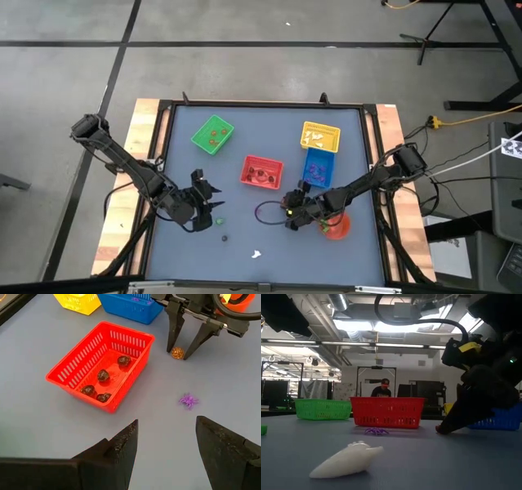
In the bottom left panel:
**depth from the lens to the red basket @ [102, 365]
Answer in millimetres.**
349

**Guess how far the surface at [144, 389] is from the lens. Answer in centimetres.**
31.3

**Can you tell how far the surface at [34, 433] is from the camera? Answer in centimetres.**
28.8

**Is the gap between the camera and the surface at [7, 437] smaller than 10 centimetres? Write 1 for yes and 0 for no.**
0

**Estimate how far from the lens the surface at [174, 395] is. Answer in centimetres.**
29.9

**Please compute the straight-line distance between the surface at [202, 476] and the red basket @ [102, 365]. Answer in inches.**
10.0

